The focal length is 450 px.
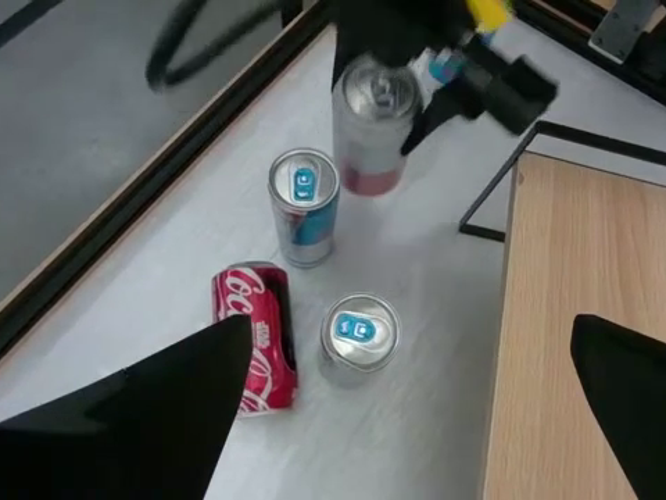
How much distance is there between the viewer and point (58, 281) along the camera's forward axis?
418 millimetres

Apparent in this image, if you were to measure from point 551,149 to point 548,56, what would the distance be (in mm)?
301

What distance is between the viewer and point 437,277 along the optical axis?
0.448 metres

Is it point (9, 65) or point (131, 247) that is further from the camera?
point (9, 65)

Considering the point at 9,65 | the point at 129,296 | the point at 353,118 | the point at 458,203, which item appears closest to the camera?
the point at 353,118

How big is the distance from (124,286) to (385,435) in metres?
0.275

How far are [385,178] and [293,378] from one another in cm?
17.7

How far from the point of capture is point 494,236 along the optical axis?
18.17 inches

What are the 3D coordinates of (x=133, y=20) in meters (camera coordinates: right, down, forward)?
(-0.685, -0.795, 1.602)

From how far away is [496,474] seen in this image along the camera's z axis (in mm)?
252

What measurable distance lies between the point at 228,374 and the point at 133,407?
1.18 inches

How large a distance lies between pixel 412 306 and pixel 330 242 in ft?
0.339

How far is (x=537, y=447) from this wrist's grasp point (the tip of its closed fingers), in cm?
20.7

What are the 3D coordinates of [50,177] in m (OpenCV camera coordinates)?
(-0.836, -0.216, 1.392)

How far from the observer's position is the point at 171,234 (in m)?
0.449

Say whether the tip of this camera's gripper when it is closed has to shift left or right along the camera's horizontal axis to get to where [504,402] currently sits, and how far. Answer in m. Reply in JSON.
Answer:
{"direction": "right", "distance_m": 0.087}

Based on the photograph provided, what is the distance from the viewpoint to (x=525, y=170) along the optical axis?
324mm

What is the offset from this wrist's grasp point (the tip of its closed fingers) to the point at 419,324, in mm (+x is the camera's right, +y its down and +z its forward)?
(66, 52, 322)

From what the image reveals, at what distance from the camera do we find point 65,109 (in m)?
1.474

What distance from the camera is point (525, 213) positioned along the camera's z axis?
1.019 feet

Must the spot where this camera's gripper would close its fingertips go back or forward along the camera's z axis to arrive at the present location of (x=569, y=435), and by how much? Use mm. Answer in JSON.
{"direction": "forward", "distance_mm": 153}

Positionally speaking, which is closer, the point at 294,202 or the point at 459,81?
the point at 459,81

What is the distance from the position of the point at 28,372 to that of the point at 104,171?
1142mm

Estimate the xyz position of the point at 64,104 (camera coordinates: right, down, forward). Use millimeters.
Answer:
(-845, -458, 1478)

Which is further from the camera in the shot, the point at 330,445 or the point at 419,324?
the point at 419,324

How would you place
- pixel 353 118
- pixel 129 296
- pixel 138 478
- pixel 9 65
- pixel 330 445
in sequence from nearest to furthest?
pixel 138 478, pixel 353 118, pixel 330 445, pixel 129 296, pixel 9 65

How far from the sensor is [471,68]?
25.5 cm
